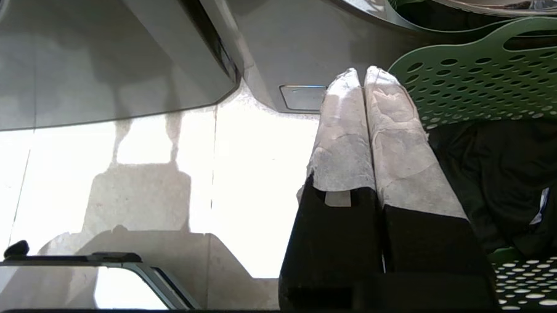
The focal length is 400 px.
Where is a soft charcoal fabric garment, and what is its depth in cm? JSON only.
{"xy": [507, 159], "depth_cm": 60.0}
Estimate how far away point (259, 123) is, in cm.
71.0
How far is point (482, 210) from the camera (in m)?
0.61
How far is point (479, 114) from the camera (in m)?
0.62
